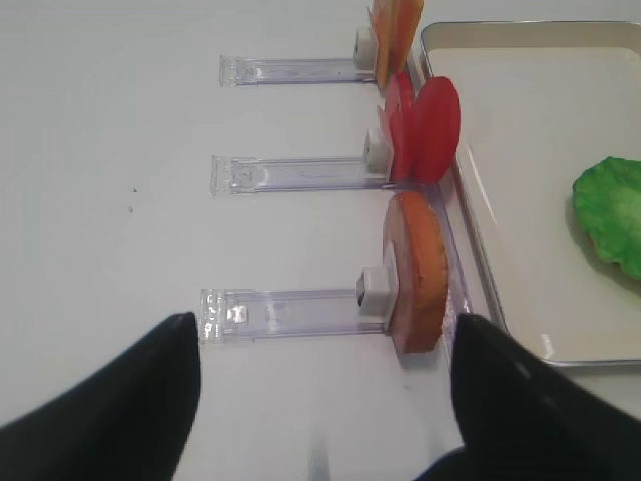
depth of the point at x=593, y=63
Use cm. 50.3 centimetres from the camera.
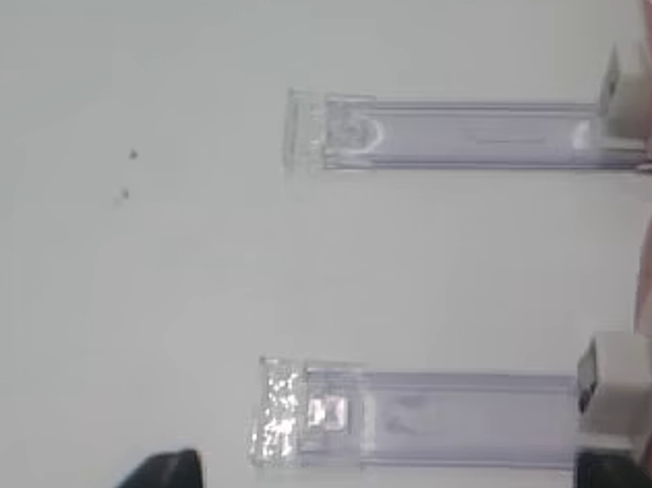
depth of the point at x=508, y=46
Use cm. 43.8 centimetres from the camera.
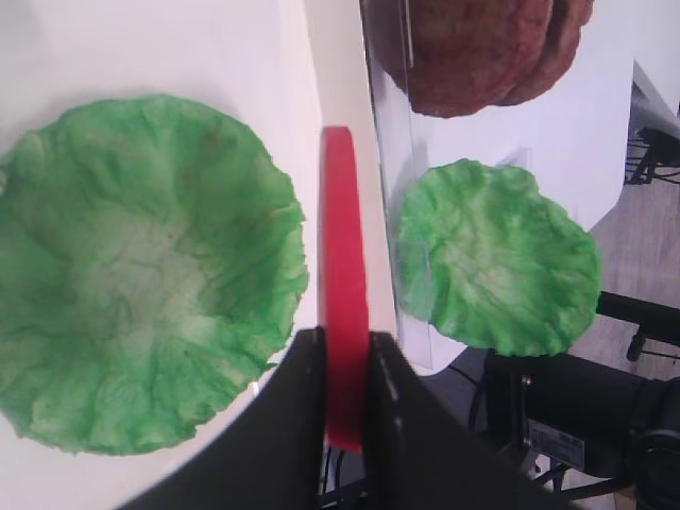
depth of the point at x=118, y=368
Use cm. 17.0 centimetres from the camera.
